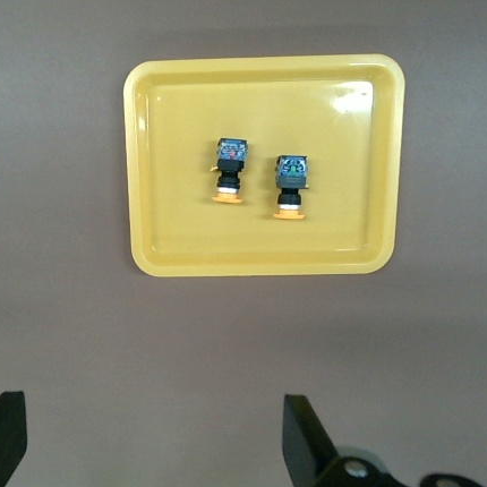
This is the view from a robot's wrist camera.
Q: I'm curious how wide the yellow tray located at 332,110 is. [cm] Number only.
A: 33.0
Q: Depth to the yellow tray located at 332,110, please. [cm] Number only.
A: 54.6
